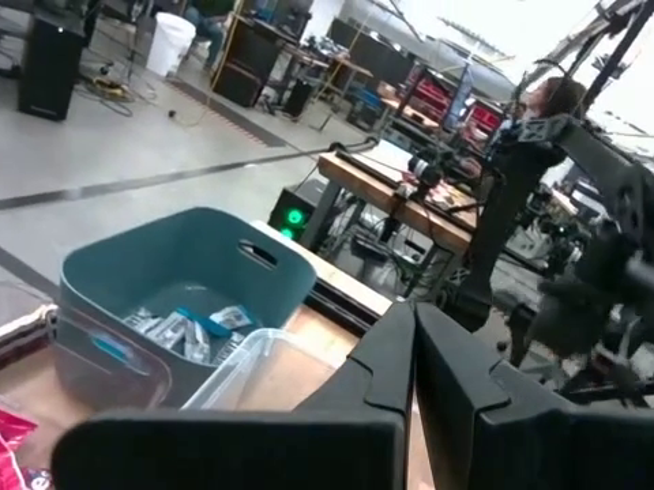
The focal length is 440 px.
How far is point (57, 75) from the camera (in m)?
2.67
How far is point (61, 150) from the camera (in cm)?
254.4
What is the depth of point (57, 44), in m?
2.59
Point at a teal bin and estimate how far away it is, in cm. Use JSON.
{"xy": [192, 263], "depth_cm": 59.6}
